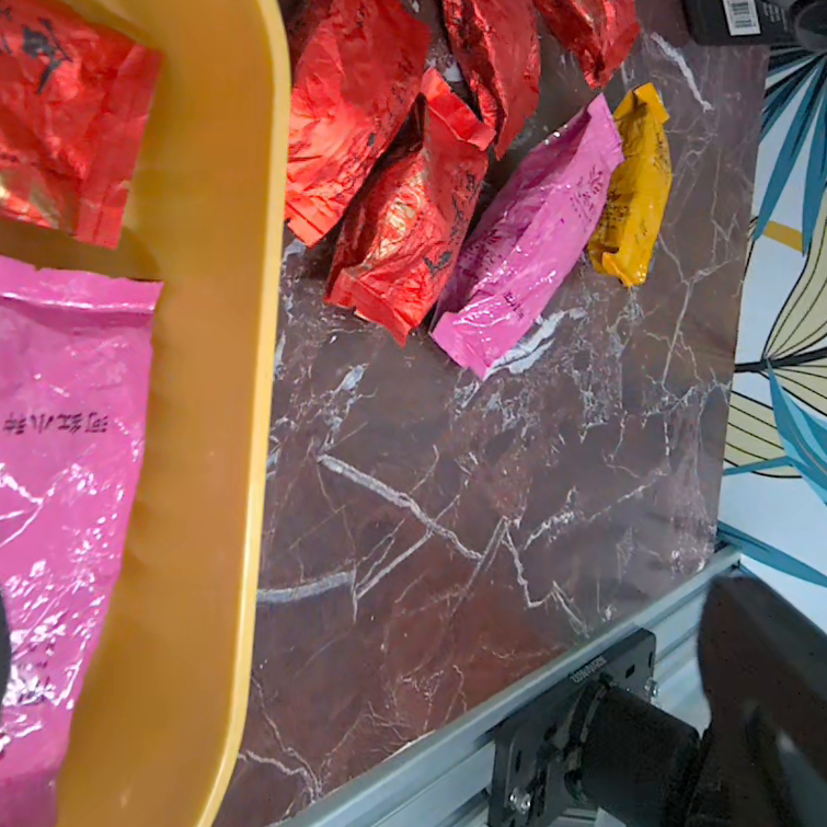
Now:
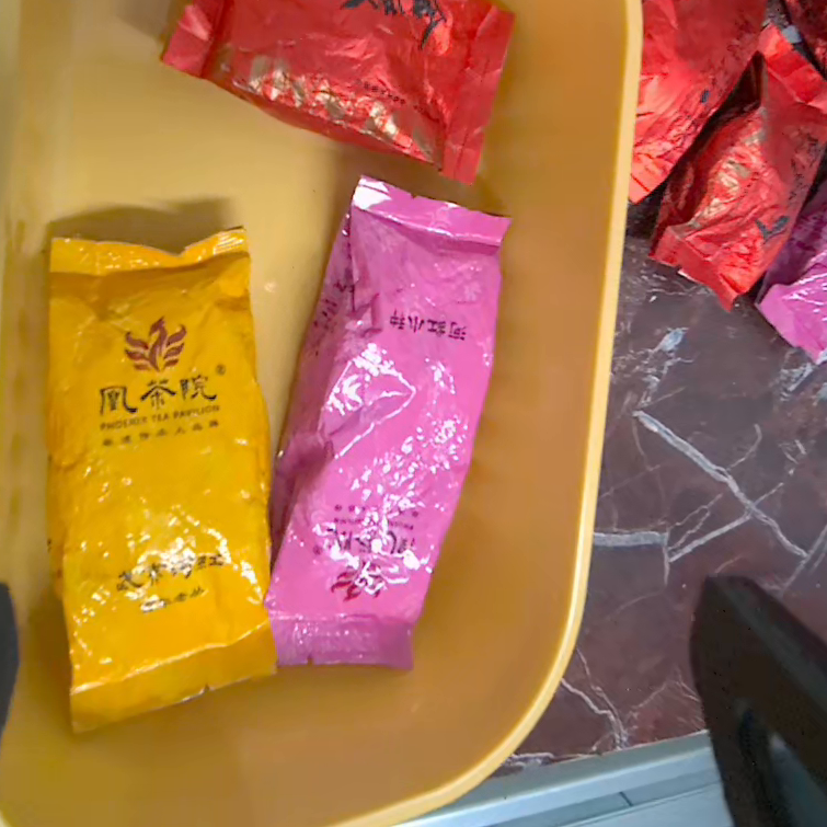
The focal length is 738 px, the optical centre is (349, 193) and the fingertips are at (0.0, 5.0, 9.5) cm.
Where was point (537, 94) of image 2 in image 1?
[184, 144]
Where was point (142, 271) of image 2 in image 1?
out of view
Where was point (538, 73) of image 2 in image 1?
[185, 121]
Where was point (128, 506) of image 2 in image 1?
out of view
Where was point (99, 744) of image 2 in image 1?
out of view
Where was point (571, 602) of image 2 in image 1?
[233, 698]
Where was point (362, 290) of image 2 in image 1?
out of view
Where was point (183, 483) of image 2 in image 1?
out of view
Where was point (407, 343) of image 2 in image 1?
[30, 448]
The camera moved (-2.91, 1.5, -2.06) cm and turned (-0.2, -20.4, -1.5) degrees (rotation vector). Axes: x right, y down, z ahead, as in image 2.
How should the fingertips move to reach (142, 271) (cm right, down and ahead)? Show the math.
Match in image 1: out of view, so can't triangulate
Depth by eye ≈ 20.1 cm
Right of the camera = (x - centre x) * depth / focal length = (142 - 349) * 20.1 / 738 = -5.6 cm
Down from the camera = (y - centre y) * depth / focal length = (271 - 193) * 20.1 / 738 = 2.1 cm
Offset = (right, down, depth) - fingertips = (-5.6, 2.1, 20.1) - (0.0, 5.0, 9.5) = (-5.6, -2.9, 10.6) cm
Between the fingers? no
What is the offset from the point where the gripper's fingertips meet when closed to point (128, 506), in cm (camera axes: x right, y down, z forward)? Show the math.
Match in image 1: out of view, so can't triangulate
Depth by eye ≈ 18.4 cm
Right of the camera ≈ -5.5 cm
Down from the camera ≈ 7.3 cm
Offset = (right, down, depth) - fingertips = (-5.5, 7.3, 18.4) - (0.0, 5.0, 9.5) = (-5.5, 2.3, 8.9) cm
Between the fingers? no
